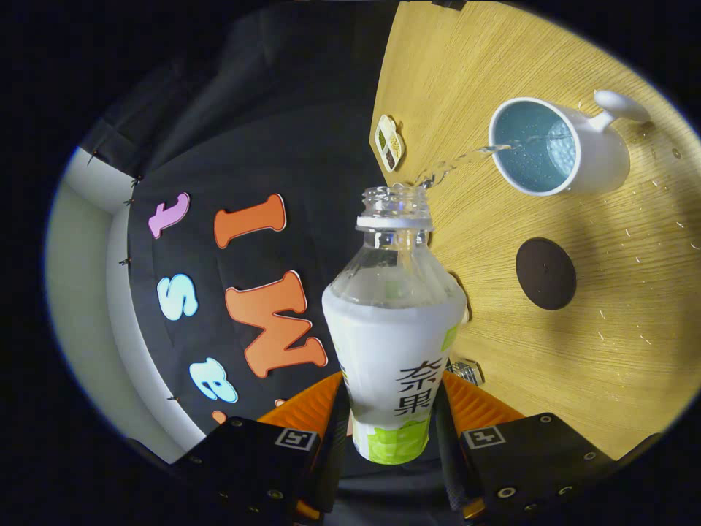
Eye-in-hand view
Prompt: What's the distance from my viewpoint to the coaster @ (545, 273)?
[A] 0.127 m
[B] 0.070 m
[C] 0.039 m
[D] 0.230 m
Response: [D]

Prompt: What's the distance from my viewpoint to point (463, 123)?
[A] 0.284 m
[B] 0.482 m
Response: [A]

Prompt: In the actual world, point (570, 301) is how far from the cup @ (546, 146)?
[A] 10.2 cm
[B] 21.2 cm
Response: [B]

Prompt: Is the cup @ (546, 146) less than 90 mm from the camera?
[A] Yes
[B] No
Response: [B]

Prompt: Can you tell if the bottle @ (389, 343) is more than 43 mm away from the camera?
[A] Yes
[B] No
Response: [A]

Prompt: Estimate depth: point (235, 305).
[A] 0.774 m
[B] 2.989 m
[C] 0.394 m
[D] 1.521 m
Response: [A]

